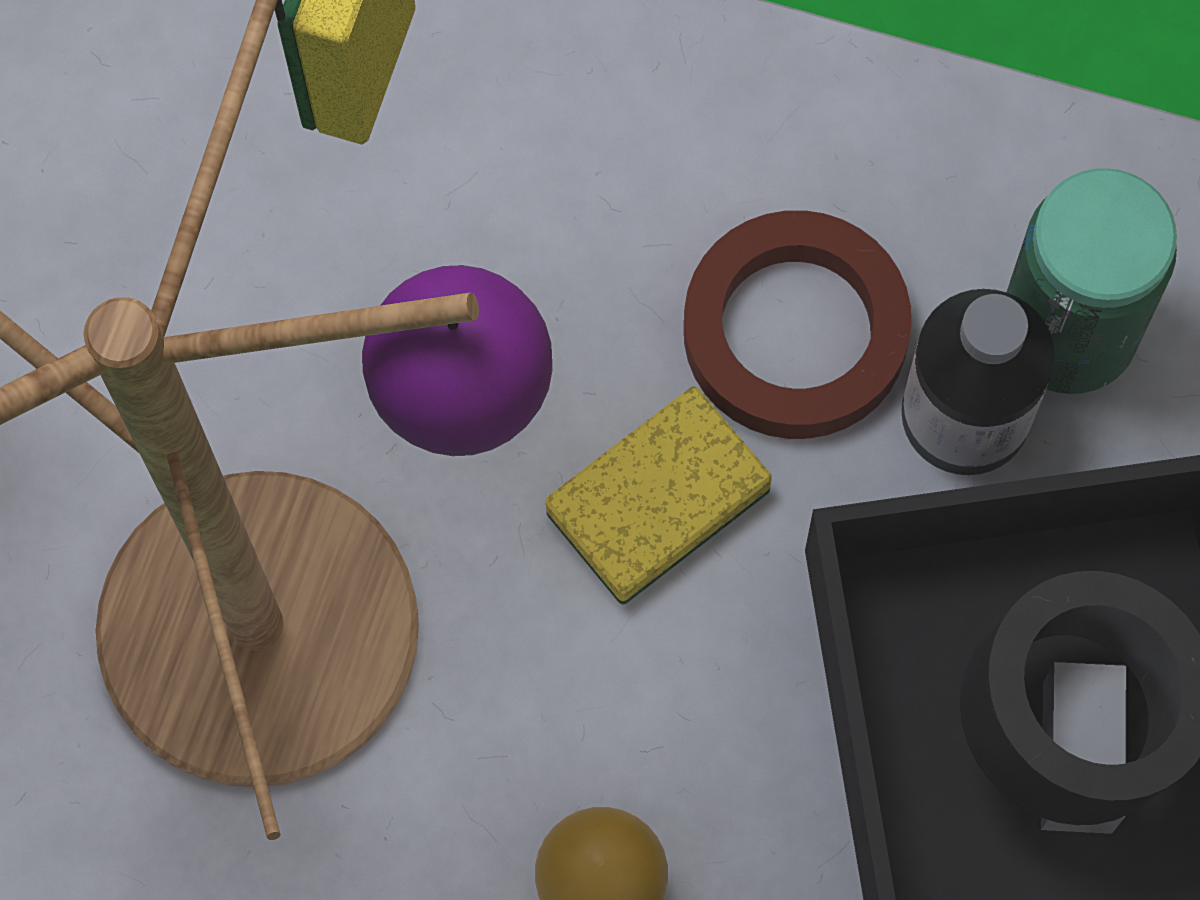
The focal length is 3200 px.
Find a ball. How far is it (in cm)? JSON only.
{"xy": [601, 858], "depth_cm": 148.1}
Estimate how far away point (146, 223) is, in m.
1.64
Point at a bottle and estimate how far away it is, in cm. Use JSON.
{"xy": [976, 381], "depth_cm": 149.9}
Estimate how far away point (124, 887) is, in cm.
154.3
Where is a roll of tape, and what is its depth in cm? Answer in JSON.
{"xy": [827, 252], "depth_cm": 161.2}
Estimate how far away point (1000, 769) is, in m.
1.48
